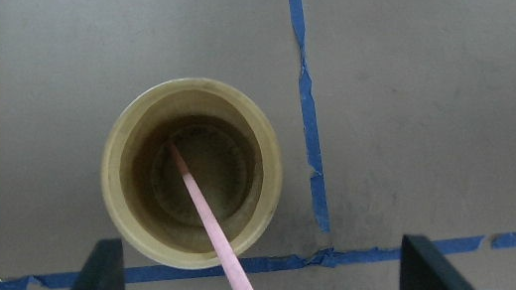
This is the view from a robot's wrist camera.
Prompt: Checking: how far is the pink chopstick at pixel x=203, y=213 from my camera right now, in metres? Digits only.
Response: 0.223

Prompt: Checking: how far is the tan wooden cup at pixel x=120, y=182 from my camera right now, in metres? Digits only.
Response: 0.213

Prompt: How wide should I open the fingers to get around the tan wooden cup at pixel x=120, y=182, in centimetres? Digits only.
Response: 8.1

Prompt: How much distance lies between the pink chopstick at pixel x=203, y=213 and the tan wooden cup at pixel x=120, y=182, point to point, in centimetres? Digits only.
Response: 4.3

